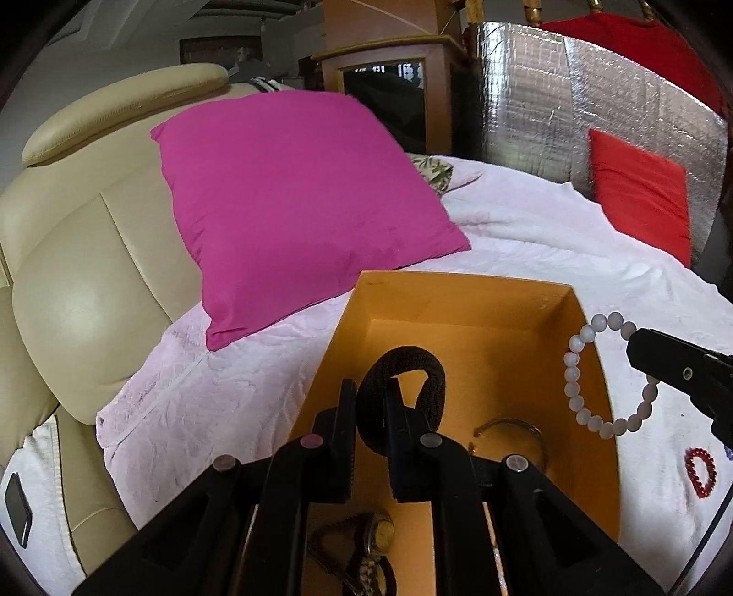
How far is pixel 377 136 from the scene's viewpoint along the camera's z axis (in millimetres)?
379

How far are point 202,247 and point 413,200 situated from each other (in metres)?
0.283

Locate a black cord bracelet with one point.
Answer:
(406, 390)

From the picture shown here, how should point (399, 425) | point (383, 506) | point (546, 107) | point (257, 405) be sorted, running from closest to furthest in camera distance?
point (399, 425) → point (383, 506) → point (257, 405) → point (546, 107)

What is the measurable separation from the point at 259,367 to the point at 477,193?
1.586 feet

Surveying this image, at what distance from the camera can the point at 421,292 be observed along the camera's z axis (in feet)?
0.846

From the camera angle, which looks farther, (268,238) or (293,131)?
(293,131)

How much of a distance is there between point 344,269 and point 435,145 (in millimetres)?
653

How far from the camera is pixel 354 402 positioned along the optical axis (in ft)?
0.351

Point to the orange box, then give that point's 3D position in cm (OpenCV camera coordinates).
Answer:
(534, 355), at (16.2, 3.9, 23.3)

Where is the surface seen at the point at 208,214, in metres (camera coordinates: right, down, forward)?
(-0.173, -0.110, 0.261)

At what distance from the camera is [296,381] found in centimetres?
25.1

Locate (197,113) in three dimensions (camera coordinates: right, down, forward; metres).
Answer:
(-0.245, -0.293, 0.275)

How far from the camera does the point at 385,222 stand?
33.9cm

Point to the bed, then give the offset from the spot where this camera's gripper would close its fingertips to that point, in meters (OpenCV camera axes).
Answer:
(526, 247), offset (0.275, -0.150, 0.285)

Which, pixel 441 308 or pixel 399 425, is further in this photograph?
pixel 441 308

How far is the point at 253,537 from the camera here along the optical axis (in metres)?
0.042

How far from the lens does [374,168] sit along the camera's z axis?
35.0cm

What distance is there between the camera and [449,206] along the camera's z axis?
0.496 metres

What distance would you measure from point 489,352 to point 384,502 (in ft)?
0.528
